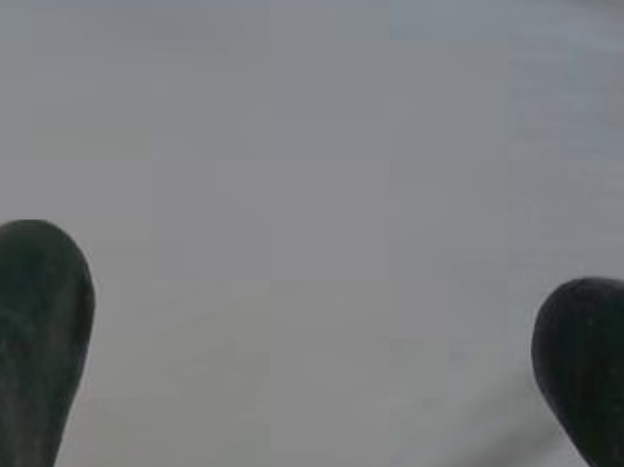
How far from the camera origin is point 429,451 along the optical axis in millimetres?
297

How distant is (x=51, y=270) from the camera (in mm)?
87

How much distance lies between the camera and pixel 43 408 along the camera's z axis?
0.265 feet

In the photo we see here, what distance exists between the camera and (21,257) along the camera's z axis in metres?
0.087

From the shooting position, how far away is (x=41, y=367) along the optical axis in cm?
7.9

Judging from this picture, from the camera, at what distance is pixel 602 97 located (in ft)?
0.702

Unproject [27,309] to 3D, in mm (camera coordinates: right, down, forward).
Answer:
(-29, 8, 77)

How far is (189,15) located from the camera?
184 millimetres

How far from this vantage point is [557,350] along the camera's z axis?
4.00 inches

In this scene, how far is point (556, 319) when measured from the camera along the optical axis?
103 mm

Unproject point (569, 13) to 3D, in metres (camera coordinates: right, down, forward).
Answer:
(0.065, -0.056, 0.198)
